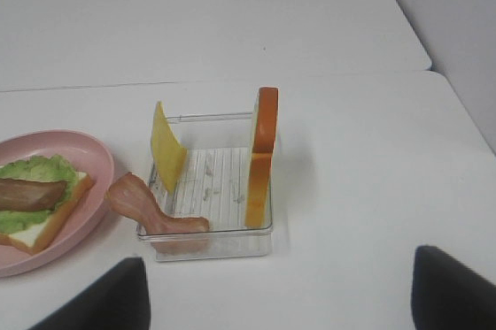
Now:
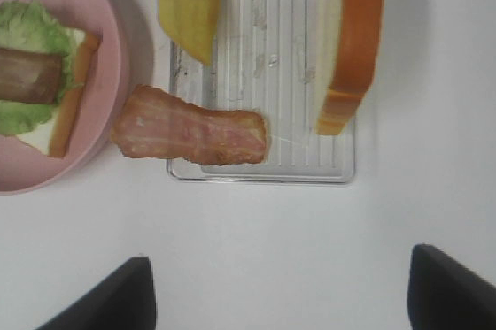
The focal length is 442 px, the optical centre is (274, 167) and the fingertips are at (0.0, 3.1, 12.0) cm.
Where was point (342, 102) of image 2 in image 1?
[260, 161]
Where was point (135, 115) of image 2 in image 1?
[123, 187]
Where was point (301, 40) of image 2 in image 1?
[236, 181]
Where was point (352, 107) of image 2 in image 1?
[266, 167]
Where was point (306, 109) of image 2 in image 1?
[239, 216]
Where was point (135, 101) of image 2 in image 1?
[125, 180]
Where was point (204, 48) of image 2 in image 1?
[170, 181]
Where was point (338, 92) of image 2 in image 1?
[257, 154]
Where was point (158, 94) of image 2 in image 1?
[140, 183]
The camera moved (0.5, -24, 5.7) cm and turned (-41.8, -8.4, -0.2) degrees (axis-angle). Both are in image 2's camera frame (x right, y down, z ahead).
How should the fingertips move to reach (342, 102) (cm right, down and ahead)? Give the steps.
In image 1: (260, 161)
Lens distortion: small
Corrected for the turn = (260, 161) rotated by (41.8, 8.4, 0.2) degrees = (336, -242)
Disparity in y = -242 - 102 = -344 px
Pixels from centre = -242 - 167 = -409 px
Depth = (focal length * move down - pixels from centre * move ahead) / disparity = (442 * (-24) - (-409) * 5.7) / (-344) = (-10608 - (-2331.3)) / (-344) = -8276.7 / (-344) = 24.1 cm
Right of the camera = (x - centre x) * depth / focal length = (342 - 274) * 24.1 / 442 = 3.7 cm
Down from the camera = (y - centre y) * depth / focal length = (102 - 167) * 24.1 / 442 = -3.5 cm
From the fingertips = (right, down, depth) - fingertips = (3.7, -3.5, 24.1) - (0.0, 3.1, 12.0) = (3.7, -6.6, 12.1) cm
If I closed now, would that point be between the fingertips? no
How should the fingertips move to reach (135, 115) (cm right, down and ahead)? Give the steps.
In image 1: (123, 187)
Lens distortion: small
Corrected for the turn = (123, 187) rotated by (41.8, 8.4, 0.2) degrees = (164, -187)
Disparity in y = -187 - 115 = -302 px
Pixels from centre = -187 - 167 = -354 px
Depth = (focal length * move down - pixels from centre * move ahead) / disparity = (442 * (-24) - (-354) * 5.7) / (-302) = (-10608 - (-2017.8)) / (-302) = -8590.2 / (-302) = 28.4 cm
Right of the camera = (x - centre x) * depth / focal length = (135 - 274) * 28.4 / 442 = -8.9 cm
Down from the camera = (y - centre y) * depth / focal length = (115 - 167) * 28.4 / 442 = -3.3 cm
From the fingertips = (right, down, depth) - fingertips = (-8.9, -3.3, 28.4) - (0.0, 3.1, 12.0) = (-8.9, -6.4, 16.4) cm
If I closed now, would that point be between the fingertips? no
